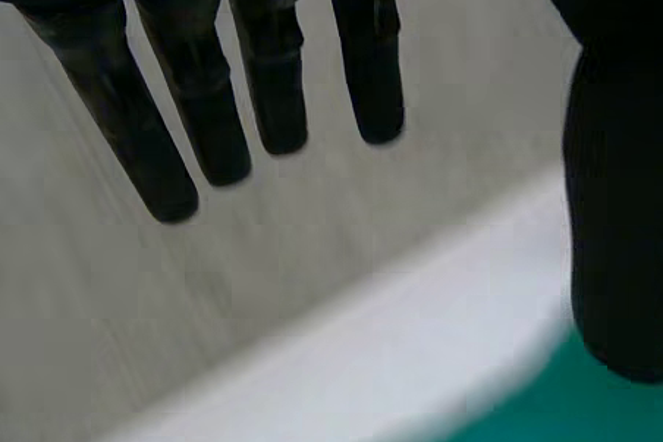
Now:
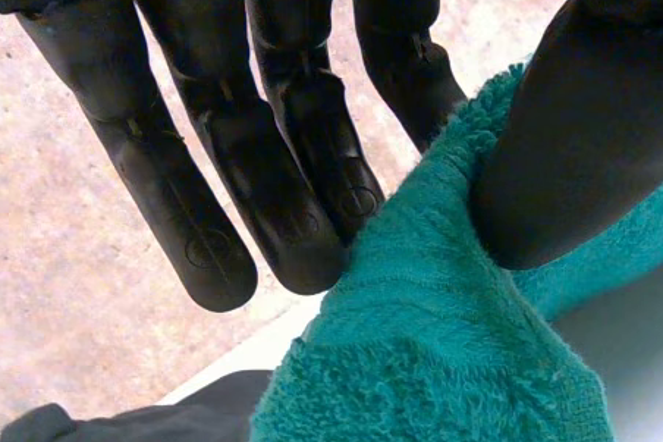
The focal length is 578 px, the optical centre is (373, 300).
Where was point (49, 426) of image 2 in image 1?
out of view
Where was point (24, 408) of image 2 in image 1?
out of view
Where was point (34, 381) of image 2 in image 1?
out of view
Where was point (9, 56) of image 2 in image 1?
out of view
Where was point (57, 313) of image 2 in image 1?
out of view
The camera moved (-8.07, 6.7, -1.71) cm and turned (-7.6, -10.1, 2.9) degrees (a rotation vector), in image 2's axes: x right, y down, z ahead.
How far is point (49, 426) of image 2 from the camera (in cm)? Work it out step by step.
Match in image 1: out of view, so can't triangulate
Estimated depth ≈ 40.0 cm
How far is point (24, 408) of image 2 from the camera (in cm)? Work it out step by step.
Match in image 1: out of view, so can't triangulate
Estimated depth ≈ 61.7 cm
